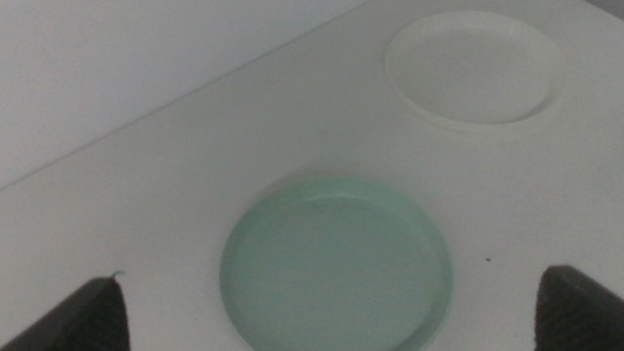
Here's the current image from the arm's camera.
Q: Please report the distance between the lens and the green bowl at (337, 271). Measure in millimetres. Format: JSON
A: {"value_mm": 557}
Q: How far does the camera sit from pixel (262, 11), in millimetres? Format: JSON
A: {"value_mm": 709}
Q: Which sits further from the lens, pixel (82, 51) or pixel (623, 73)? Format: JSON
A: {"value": "pixel (623, 73)"}
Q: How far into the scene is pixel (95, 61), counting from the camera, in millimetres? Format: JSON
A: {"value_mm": 617}
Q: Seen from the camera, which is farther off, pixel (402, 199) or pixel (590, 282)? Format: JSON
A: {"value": "pixel (402, 199)"}
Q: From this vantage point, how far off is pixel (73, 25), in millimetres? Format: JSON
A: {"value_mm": 580}
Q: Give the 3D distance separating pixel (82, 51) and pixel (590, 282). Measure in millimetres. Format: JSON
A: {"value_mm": 568}
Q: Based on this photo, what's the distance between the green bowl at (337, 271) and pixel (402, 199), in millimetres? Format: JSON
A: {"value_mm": 88}
